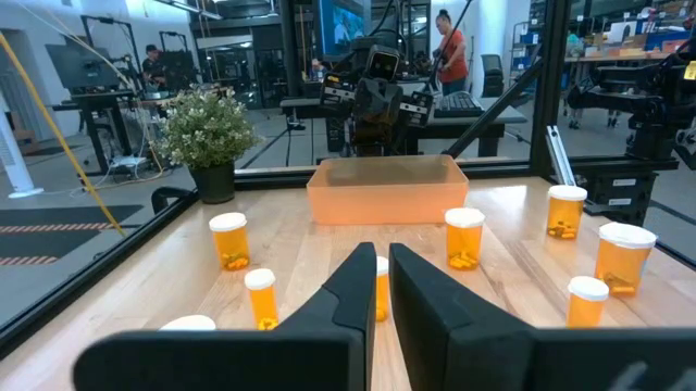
**Question:** From the camera's view, to which side is the gripper displaced from the round white cap at [588, 288], right or left?
**Answer:** Left

**Question:** Want the round white cap at [588, 288] closer to the image centre? Push it from which side, left or right?
**Answer:** Right

